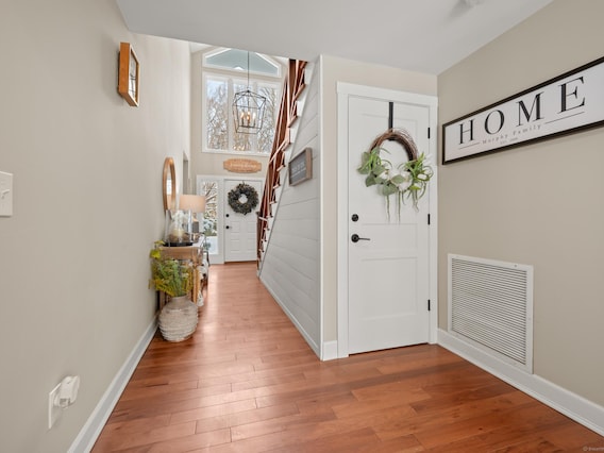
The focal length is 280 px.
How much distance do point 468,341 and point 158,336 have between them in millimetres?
2629

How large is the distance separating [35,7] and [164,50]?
2.57 m

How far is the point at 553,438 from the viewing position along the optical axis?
1424 mm

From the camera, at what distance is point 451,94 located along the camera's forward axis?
2376mm

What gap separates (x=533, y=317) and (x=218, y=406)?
198 centimetres

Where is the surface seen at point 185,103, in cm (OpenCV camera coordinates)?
(-213, -224, 518)

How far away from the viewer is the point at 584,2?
154cm

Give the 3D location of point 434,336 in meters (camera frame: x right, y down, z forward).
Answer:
(1.16, 0.96, 2.51)

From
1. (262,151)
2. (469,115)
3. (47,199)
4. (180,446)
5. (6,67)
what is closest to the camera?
(6,67)

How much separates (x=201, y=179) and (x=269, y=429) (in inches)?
229

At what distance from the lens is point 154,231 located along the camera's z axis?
107 inches

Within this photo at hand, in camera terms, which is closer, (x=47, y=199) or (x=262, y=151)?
(x=47, y=199)

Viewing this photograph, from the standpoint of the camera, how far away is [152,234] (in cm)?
264

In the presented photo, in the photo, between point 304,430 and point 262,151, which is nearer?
point 304,430

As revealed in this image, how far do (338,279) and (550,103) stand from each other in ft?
5.61

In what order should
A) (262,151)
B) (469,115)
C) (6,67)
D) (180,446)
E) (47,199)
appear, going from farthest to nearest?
(262,151) → (469,115) → (180,446) → (47,199) → (6,67)

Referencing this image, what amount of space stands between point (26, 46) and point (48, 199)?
501 mm

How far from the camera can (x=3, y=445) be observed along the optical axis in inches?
32.2

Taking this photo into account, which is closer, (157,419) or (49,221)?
(49,221)

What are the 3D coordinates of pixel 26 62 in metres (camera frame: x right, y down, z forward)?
(-0.89, -0.53, 0.91)

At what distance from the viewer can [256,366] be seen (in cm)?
209

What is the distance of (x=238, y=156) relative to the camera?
267 inches

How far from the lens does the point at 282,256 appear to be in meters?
3.41
